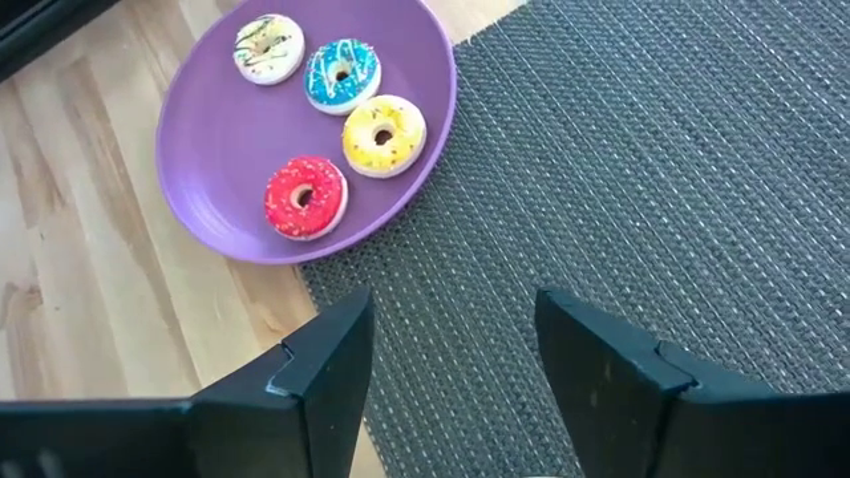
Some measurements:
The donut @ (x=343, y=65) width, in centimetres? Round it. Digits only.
5
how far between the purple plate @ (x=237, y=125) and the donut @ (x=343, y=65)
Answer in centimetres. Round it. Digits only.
8
